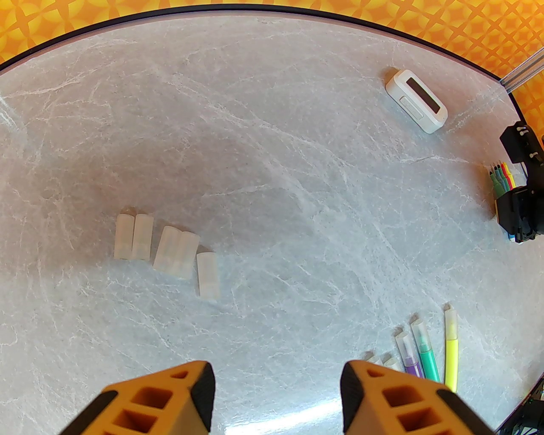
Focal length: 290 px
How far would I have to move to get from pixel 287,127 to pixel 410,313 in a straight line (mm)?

226 mm

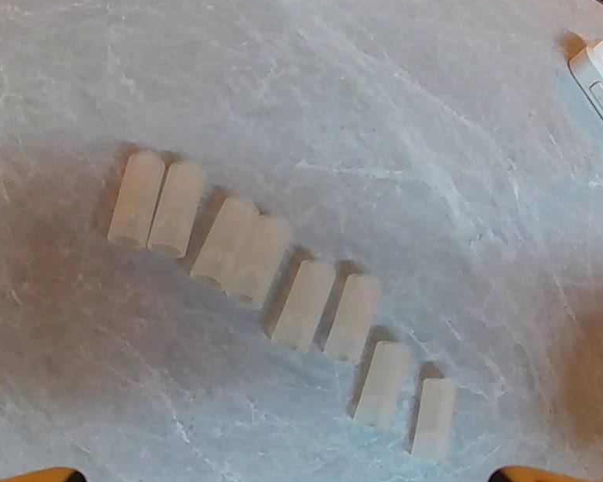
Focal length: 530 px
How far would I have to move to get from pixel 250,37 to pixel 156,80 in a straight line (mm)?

57 mm

